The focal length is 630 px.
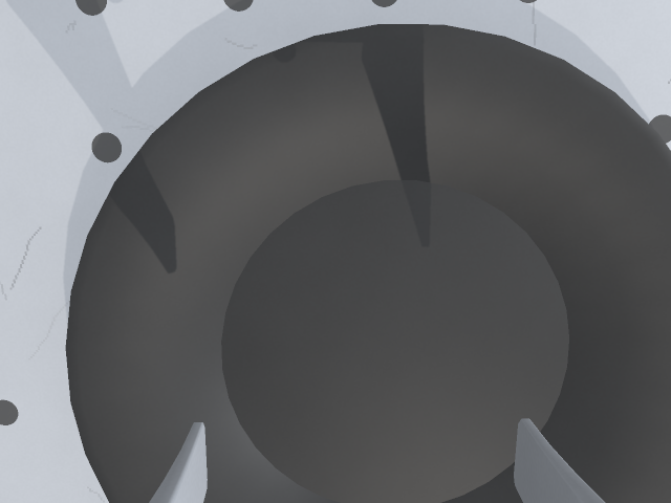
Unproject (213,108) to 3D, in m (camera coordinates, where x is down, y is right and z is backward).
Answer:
(-0.034, -0.029, -0.151)

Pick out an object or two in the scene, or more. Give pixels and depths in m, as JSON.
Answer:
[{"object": "plate", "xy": [382, 280], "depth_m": 0.173}]

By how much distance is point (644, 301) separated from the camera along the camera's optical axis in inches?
6.63

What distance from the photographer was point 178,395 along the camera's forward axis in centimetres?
17.3

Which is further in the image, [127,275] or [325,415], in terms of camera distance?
[325,415]

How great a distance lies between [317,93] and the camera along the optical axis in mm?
153

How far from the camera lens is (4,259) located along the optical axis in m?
0.174

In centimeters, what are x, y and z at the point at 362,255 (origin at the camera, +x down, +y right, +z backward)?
(0.1, 0.7, -17.2)

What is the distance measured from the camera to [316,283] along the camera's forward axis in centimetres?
17.3

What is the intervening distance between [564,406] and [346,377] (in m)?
0.063

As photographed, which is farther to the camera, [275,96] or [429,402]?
[429,402]

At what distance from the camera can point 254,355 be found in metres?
0.177

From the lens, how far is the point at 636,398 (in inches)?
6.86

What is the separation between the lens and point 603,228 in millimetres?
165

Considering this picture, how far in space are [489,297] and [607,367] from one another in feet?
0.126

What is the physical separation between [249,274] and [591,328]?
0.315 ft
